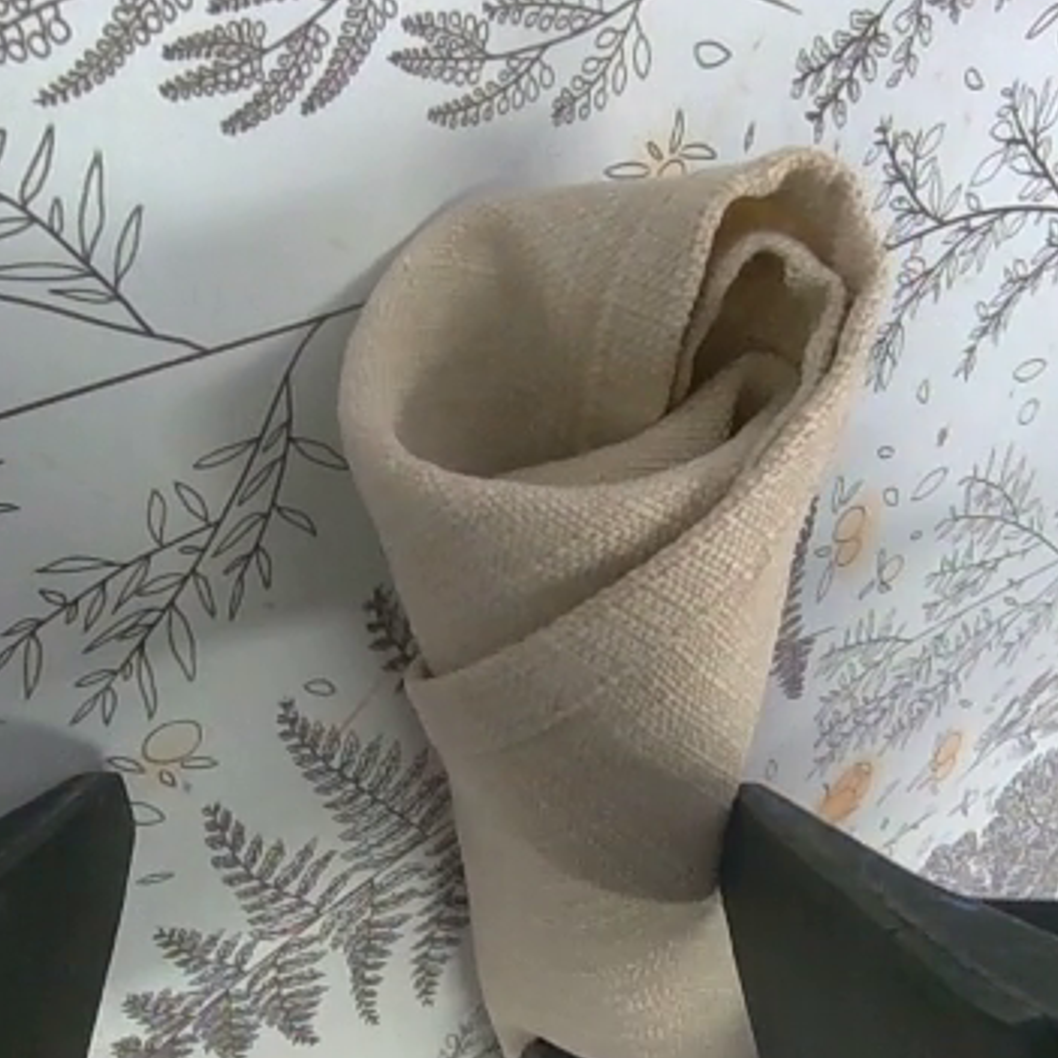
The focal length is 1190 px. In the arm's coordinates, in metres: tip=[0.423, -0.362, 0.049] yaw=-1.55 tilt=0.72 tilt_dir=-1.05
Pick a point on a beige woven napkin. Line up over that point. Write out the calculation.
Beige woven napkin: pixel (604, 378)
Spot straight below the gripper: (311, 716)
Gap right in the picture ≈ 0.025 m
Gap up in the picture ≈ 0.050 m
Picture right, in the arm's axes = (cos(yaw), sin(yaw)) = (cos(-1.55), sin(-1.55)) = (0.021, -1.000)
Picture up, in the arm's axes = (-sin(yaw), cos(yaw)) = (1.000, 0.021)
Move = gap right × picture right + gap up × picture up = 0.025 × (0.021, -1.000) + 0.050 × (1.000, 0.021) = (0.051, -0.024) m
Target = tip + move = (0.423, -0.362) + (0.051, -0.024) = (0.474, -0.386) m
Length of the move = √(0.051² + (-0.024)²) = 0.056 m
Already lined up (within 0.02 m)? 0.056 ≥ 0.02, so no
